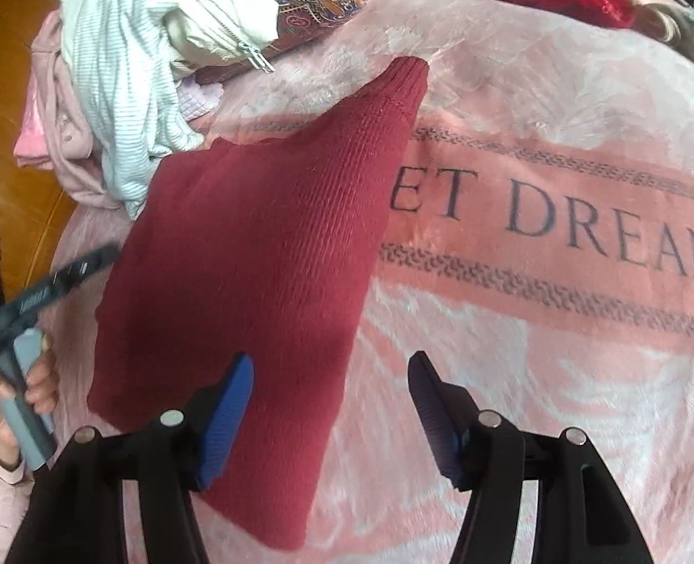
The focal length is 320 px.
### How far from the spot at pixel (549, 433) is the spot at pixel (89, 210) in cm? Just the number.
78.2

### How far is the spot at pixel (388, 535) from me, looking through this camera in cm? Just the number.
14.4

### Compare the spot at pixel (549, 433) with the spot at pixel (441, 191): which one is closer to the camera?
spot at pixel (549, 433)

### Compute the norm of the vector from the spot at pixel (431, 228) to the spot at pixel (326, 99). [cm] Just the number.
19.7

### what's the real distance the spot at pixel (171, 121) to the spot at pixel (441, 191)
[cm] Just the number.
33.2

### Of the spot at pixel (431, 228) and the spot at pixel (326, 99), which one is farther from the camera?
spot at pixel (326, 99)

### camera-to-spot at pixel (89, 210) minus camera-to-spot at pixel (171, 121) in cm? Just the number.
17.8

